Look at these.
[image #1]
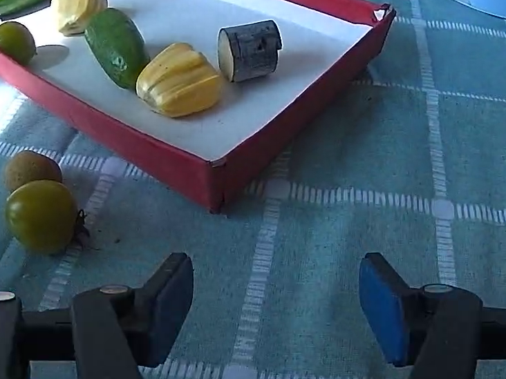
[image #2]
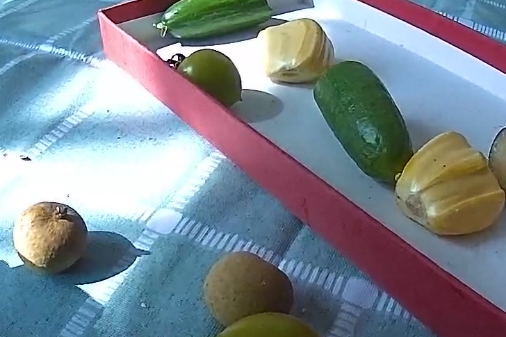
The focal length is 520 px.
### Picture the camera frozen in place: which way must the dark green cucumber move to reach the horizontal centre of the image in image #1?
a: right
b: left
a: right

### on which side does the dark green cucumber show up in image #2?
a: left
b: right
b: right

